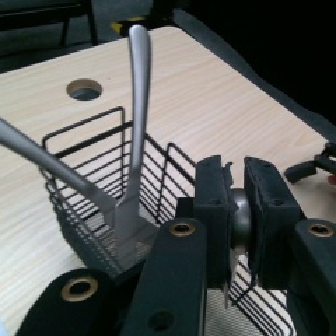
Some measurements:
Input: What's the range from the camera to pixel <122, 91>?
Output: 18.4 inches
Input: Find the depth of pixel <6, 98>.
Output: 17.0 inches
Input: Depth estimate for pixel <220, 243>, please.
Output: 3.1 inches
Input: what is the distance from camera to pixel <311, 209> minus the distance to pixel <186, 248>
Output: 12.1 inches
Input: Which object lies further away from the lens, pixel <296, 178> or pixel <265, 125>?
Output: Pixel <265, 125>
